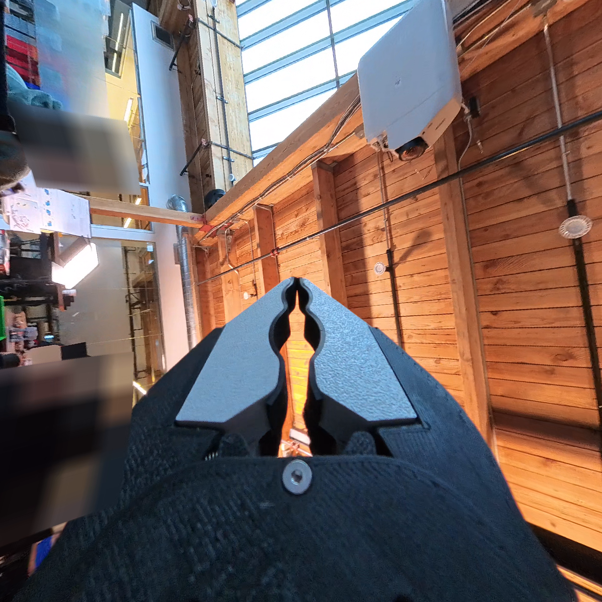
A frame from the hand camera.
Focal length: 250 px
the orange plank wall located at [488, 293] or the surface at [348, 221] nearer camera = orange plank wall located at [488, 293]
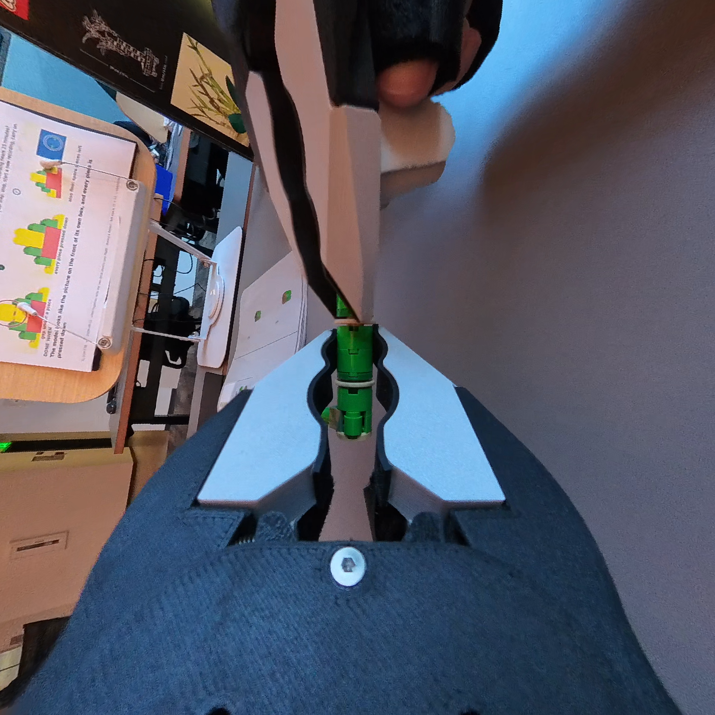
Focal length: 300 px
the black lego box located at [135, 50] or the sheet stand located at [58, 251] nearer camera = black lego box
